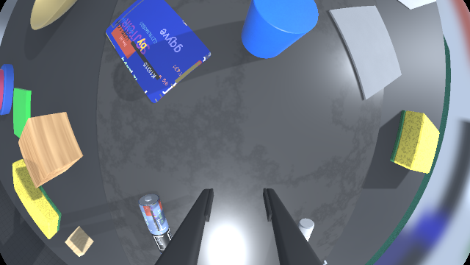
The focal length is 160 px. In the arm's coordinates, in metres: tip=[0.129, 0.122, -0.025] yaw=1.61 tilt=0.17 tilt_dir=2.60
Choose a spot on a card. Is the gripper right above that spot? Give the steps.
Card: at (156, 46)
Where the gripper would land: (235, 174)
Offset right in the image ≈ -0.055 m
Offset up in the image ≈ 0.097 m
Image right, in the arm's axes = (cos(yaw), sin(yaw)) = (cos(1.61), sin(1.61)) = (-0.039, 0.999)
Image up, in the arm's axes = (-sin(yaw), cos(yaw)) = (-0.999, -0.039)
Move = offset right · image right + offset up · image up = -0.055 · (-0.039, 0.999) + 0.097 · (-0.999, -0.039) = (-0.095, -0.059) m
New position = tip + move = (0.129, 0.122) + (-0.095, -0.059) = (0.034, 0.063) m
Distance to move = √((-0.095)² + (-0.059)²) = 0.112 m
Lined up (within 0.02 m)? 0.112 ≥ 0.02, so no
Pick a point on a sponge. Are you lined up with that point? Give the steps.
Sponge: at (413, 140)
Where the gripper would land: (235, 174)
Offset right in the image ≈ 0.198 m
Offset up in the image ≈ 0.023 m
Image right, in the arm's axes = (cos(yaw), sin(yaw)) = (cos(1.61), sin(1.61)) = (-0.039, 0.999)
Image up, in the arm's axes = (-sin(yaw), cos(yaw)) = (-0.999, -0.039)
Move = offset right · image right + offset up · image up = 0.198 · (-0.039, 0.999) + 0.023 · (-0.999, -0.039) = (-0.031, 0.197) m
New position = tip + move = (0.129, 0.122) + (-0.031, 0.197) = (0.098, 0.319) m
Distance to move = √((-0.031)² + 0.197²) = 0.199 m
Lined up (within 0.02 m)? 0.199 ≥ 0.02, so no
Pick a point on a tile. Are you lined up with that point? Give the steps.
Tile: at (368, 47)
Where the gripper would land: (235, 174)
Offset right in the image ≈ 0.131 m
Offset up in the image ≈ 0.113 m
Image right, in the arm's axes = (cos(yaw), sin(yaw)) = (cos(1.61), sin(1.61)) = (-0.039, 0.999)
Image up, in the arm's axes = (-sin(yaw), cos(yaw)) = (-0.999, -0.039)
Move = offset right · image right + offset up · image up = 0.131 · (-0.039, 0.999) + 0.113 · (-0.999, -0.039) = (-0.118, 0.126) m
New position = tip + move = (0.129, 0.122) + (-0.118, 0.126) = (0.011, 0.248) m
Distance to move = √((-0.118)² + 0.126²) = 0.173 m
Lined up (within 0.02 m)? 0.173 ≥ 0.02, so no
